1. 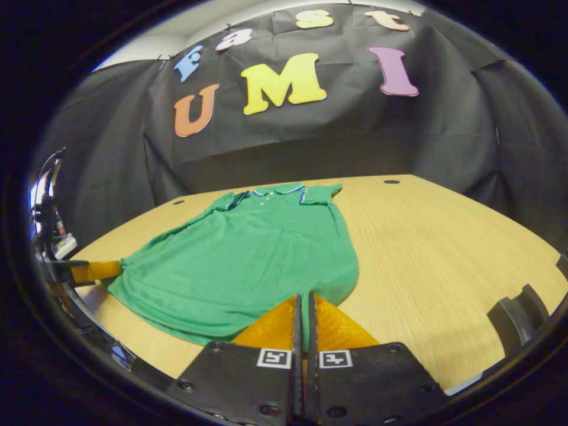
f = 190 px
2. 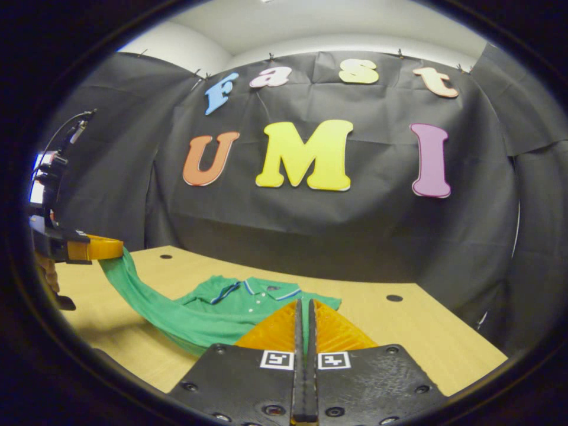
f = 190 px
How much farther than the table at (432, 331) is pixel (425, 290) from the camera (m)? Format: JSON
{"estimate_m": 0.254}

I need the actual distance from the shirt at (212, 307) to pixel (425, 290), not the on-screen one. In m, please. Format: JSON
{"estimate_m": 0.706}

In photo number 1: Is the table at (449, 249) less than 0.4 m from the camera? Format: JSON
{"estimate": true}

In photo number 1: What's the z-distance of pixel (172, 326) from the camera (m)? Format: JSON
{"estimate_m": 0.131}

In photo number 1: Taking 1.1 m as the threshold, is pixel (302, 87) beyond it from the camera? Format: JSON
{"estimate": false}

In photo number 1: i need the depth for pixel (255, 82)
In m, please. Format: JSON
{"estimate_m": 0.630}

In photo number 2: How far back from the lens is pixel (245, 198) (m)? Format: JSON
{"estimate_m": 0.706}

